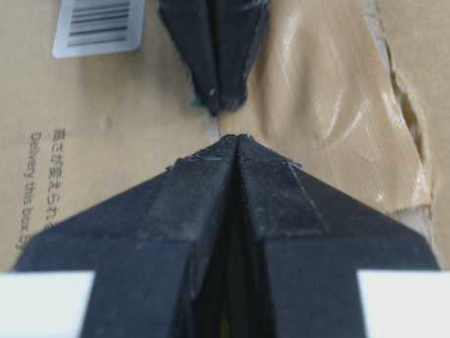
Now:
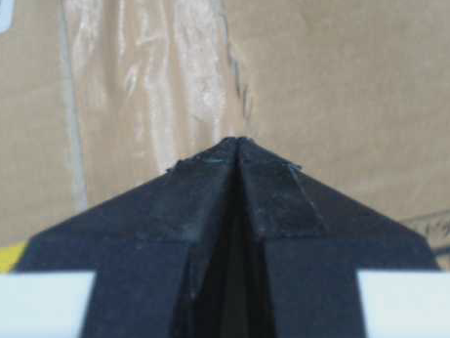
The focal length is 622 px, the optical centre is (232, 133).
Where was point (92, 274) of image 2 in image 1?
on the gripper
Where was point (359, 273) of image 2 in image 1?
on the gripper
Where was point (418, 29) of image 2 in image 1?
out of view
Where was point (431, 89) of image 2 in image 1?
out of view
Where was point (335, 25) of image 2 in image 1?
out of view
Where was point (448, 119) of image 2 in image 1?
out of view
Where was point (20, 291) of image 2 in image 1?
on the gripper
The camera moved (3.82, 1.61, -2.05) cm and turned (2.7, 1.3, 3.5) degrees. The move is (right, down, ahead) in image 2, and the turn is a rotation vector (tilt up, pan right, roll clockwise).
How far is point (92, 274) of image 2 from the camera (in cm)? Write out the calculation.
Match in image 1: it moves with the camera, so can't triangulate
Estimated depth ≈ 6.7 cm
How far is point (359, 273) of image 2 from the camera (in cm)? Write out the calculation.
Match in image 1: it moves with the camera, so can't triangulate
Estimated depth ≈ 6.7 cm
